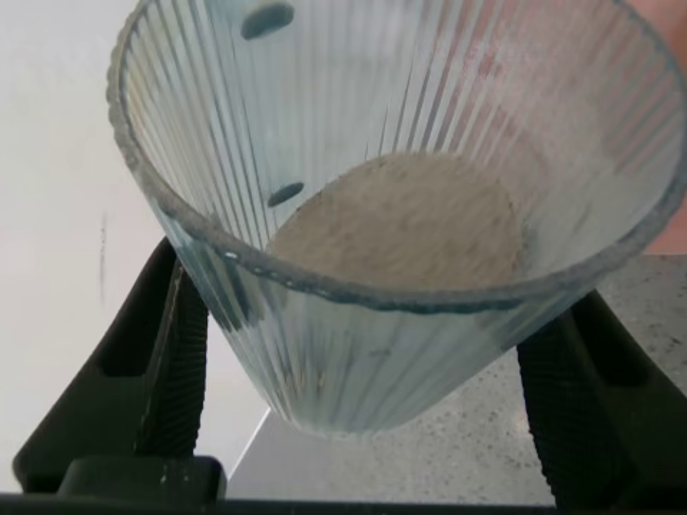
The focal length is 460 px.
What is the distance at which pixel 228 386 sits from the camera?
0.591 metres

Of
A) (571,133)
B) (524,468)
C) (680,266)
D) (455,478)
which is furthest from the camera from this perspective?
(455,478)

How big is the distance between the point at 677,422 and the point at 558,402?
0.067 ft

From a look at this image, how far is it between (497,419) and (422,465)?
10.2 cm

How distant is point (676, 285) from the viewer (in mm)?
218

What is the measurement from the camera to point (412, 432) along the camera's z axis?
0.394 metres

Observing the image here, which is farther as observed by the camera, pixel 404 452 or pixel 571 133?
pixel 404 452

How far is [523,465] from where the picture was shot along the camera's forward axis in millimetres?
299

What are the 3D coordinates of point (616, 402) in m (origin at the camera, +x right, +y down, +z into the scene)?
(0.044, 0.023, 0.077)

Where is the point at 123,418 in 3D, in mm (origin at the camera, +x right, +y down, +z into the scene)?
(-34, 25, 69)

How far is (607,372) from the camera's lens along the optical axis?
0.086 m

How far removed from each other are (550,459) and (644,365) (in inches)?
1.08

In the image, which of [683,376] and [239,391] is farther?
[239,391]

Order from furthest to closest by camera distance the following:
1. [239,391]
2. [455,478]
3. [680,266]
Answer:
[239,391]
[455,478]
[680,266]

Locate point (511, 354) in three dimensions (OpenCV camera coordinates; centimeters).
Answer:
(10.7, 6.1, 30.1)

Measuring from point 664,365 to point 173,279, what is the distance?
9.13 inches

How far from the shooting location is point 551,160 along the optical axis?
0.107 m

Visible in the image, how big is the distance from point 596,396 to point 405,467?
0.366 m

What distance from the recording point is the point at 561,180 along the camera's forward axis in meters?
0.104

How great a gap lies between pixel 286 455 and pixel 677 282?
54.9cm

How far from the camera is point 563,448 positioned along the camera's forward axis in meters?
0.090

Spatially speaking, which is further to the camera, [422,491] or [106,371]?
[422,491]

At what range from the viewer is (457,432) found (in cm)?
34.8
